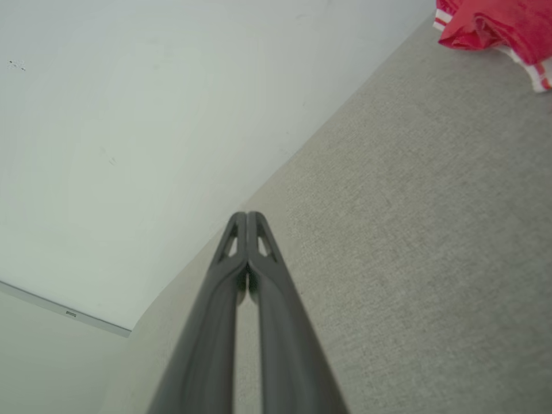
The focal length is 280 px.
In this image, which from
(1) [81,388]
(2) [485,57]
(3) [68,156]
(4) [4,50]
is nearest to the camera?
(2) [485,57]

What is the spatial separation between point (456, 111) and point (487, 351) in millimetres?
171

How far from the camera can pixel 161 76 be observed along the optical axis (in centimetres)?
54.2

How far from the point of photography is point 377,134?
0.955 ft

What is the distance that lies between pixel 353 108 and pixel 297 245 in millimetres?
198

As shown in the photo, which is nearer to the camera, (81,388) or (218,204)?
(218,204)

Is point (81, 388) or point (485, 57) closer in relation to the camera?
point (485, 57)

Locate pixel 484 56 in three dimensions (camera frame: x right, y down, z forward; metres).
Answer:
(0.168, -0.122, 0.237)

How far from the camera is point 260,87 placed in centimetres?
56.7

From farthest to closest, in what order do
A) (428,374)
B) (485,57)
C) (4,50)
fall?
(4,50)
(485,57)
(428,374)

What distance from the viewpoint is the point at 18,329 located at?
845 millimetres

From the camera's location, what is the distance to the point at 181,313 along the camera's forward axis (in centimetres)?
45.0

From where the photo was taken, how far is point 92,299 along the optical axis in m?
0.97

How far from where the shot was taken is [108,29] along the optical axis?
1.598 ft

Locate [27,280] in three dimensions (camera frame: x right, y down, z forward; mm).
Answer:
(-888, 264, 891)

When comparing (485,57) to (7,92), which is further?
(7,92)

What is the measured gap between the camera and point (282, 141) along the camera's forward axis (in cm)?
63.8

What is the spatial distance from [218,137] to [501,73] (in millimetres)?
507

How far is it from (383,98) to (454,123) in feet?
0.38

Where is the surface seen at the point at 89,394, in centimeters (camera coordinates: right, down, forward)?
(-64.8, 65.8, 89.5)

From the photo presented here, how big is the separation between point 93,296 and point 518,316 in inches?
45.98

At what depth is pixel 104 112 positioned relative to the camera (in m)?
0.58

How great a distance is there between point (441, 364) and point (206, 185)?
618mm
